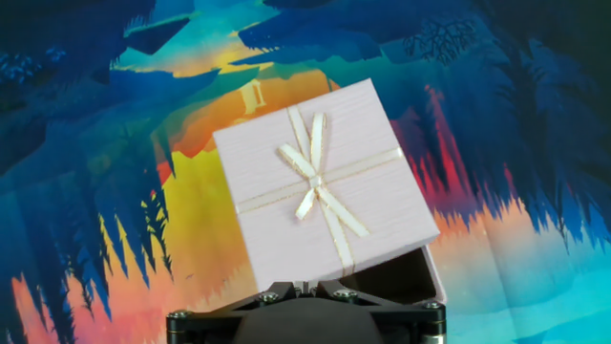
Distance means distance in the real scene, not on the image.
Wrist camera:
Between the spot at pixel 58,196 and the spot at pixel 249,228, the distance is 0.216 meters.
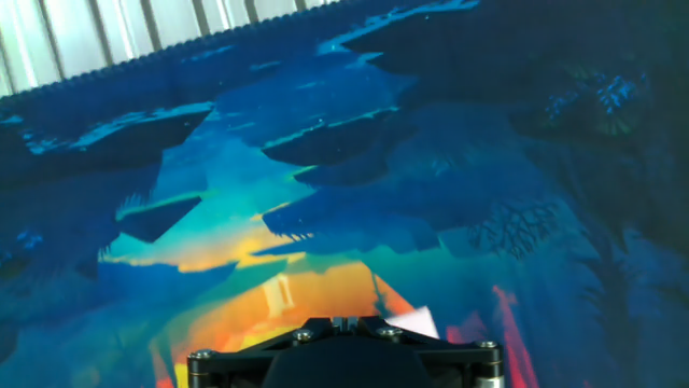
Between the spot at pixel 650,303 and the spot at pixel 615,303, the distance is 0.032 meters.
